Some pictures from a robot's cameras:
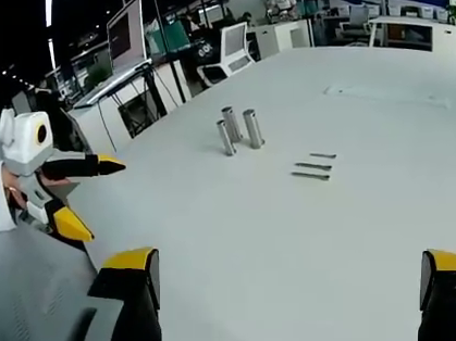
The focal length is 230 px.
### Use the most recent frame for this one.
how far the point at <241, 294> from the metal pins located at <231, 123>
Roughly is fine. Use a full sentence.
Measured point to point, the point at <241, 294> and the metal pins located at <231, 123> are 289 mm apart.

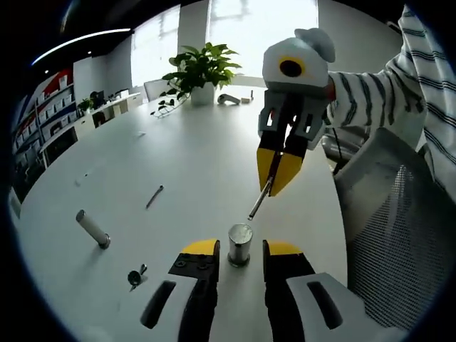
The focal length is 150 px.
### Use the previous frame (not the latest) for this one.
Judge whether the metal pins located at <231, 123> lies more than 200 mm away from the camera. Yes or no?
Yes.

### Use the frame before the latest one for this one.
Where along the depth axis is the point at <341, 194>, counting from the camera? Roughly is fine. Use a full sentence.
Looking through the camera, the point at <341, 194> is about 248 mm away.

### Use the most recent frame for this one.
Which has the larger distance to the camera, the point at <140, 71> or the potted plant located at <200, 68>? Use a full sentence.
In terms of distance to the camera, between the point at <140, 71> and the potted plant located at <200, 68> the larger belongs to the point at <140, 71>.

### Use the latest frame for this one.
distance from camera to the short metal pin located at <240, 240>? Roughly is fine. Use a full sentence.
As far as I can tell, the short metal pin located at <240, 240> is 110 mm from the camera.

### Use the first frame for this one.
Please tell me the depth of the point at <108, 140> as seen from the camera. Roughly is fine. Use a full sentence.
The camera depth at the point at <108, 140> is 1815 mm.

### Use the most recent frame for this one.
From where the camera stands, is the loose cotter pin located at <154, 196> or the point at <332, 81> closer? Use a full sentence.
Between the loose cotter pin located at <154, 196> and the point at <332, 81>, the one more in the foreground is the point at <332, 81>.

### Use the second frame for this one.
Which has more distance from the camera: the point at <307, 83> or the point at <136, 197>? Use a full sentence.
Of the point at <136, 197> and the point at <307, 83>, the more remote from the camera is the point at <136, 197>.

